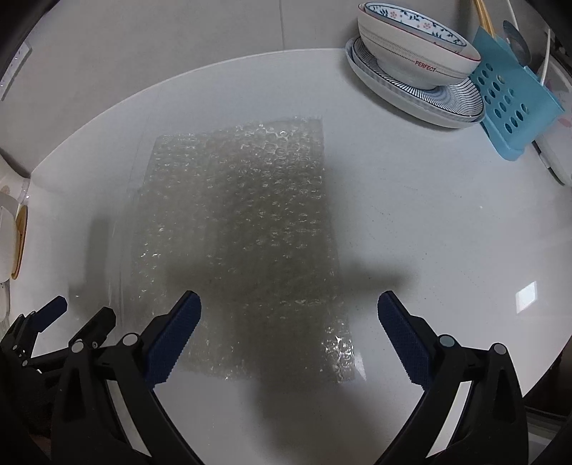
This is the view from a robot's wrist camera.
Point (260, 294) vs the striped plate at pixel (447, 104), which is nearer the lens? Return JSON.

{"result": "point (260, 294)"}

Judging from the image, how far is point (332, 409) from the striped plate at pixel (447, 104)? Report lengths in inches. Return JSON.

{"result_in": 13.2}

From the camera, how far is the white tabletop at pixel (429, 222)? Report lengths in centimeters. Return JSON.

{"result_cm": 16.5}

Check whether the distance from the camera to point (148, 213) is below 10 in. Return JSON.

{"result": true}

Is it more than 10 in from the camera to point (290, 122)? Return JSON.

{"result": false}

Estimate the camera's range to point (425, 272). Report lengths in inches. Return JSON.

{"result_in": 6.1}

